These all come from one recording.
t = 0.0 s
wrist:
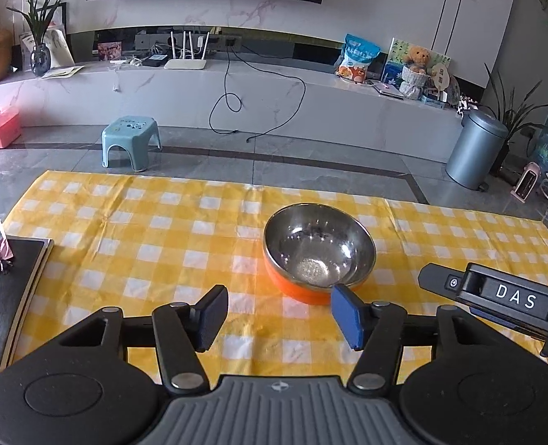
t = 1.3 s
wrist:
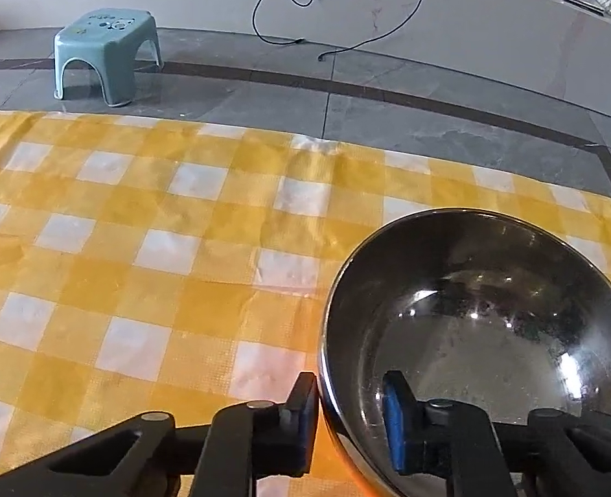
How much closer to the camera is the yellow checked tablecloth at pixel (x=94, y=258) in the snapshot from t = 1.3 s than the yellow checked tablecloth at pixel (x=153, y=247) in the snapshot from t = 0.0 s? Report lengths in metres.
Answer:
0.14m
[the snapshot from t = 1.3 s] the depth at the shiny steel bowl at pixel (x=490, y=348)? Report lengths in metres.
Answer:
0.18m
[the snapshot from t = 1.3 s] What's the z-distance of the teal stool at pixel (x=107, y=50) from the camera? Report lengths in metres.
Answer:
0.88m
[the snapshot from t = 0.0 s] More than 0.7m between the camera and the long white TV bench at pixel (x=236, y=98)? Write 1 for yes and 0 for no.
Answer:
1
